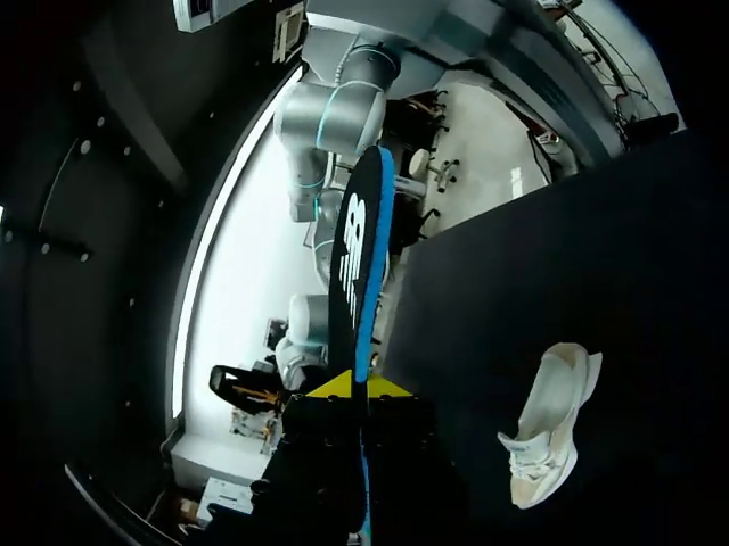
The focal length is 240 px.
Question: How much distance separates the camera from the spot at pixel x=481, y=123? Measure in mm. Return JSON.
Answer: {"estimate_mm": 1927}

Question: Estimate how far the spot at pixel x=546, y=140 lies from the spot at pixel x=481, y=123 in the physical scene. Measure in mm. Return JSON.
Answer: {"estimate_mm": 1647}

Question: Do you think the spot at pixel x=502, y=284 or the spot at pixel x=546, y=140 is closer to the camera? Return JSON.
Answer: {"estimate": "spot at pixel x=502, y=284"}

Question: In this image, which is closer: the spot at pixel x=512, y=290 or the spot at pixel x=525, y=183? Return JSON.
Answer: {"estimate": "spot at pixel x=512, y=290"}

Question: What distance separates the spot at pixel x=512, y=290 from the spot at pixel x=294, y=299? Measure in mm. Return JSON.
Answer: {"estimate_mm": 474}

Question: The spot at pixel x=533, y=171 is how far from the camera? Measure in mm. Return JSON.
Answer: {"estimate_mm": 1229}

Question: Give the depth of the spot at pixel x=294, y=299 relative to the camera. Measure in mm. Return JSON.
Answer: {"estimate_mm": 497}

